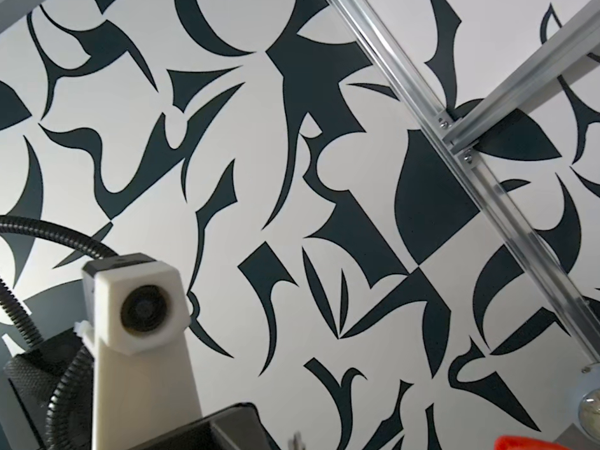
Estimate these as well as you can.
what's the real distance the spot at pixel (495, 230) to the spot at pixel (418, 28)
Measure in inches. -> 12.0 inches
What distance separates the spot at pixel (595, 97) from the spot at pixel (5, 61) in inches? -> 30.2 inches
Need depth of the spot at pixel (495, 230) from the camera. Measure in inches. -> 26.4 inches
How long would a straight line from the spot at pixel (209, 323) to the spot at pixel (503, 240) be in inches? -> 18.6 inches
